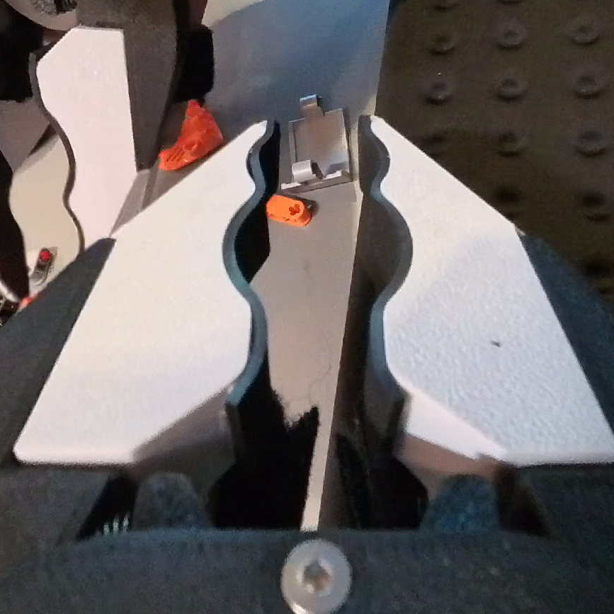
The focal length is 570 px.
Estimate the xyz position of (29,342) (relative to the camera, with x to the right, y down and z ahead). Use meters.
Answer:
(-0.037, 0.004, 0.080)

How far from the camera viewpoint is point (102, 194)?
166mm

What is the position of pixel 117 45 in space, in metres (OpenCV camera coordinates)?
(-0.049, -0.068, 0.137)

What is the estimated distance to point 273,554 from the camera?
5.7 centimetres

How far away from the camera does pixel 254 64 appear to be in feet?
0.816

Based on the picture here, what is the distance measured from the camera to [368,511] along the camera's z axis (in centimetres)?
16.7

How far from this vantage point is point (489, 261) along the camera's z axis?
0.089 meters

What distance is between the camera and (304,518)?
188 millimetres

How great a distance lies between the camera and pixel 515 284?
8.5 centimetres

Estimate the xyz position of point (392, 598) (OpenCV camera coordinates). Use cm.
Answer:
(0.7, 2.3, 5.4)

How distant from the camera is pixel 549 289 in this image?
3.32 inches

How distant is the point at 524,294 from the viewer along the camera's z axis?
8.4cm
